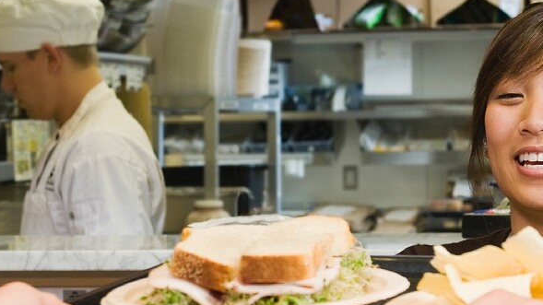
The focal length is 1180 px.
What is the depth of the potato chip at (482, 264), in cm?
122.0
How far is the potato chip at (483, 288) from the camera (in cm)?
116.1
